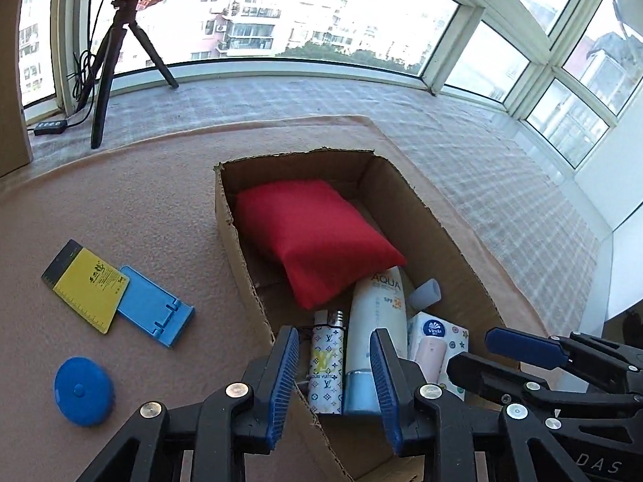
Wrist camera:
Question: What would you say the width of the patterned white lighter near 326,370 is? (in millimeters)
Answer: ~22 mm

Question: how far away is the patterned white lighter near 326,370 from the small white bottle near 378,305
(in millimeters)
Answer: ~63 mm

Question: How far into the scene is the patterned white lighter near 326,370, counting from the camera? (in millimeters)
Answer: ~190 mm

